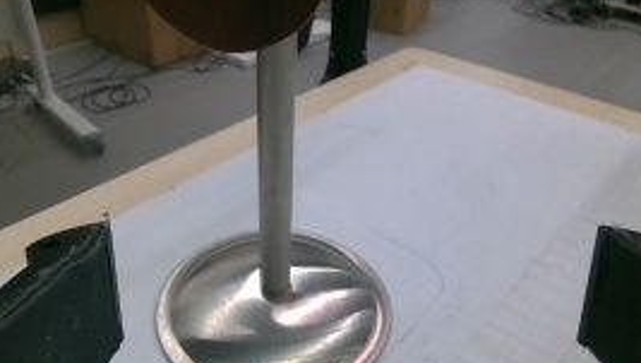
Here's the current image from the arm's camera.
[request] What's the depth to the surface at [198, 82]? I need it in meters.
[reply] approx. 2.175 m
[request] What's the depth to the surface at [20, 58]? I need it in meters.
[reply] approx. 2.191 m
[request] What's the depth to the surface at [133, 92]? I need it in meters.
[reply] approx. 2.070 m
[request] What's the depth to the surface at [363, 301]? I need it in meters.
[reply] approx. 0.332 m
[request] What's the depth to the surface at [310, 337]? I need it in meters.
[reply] approx. 0.303 m
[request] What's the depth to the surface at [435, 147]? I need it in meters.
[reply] approx. 0.518 m
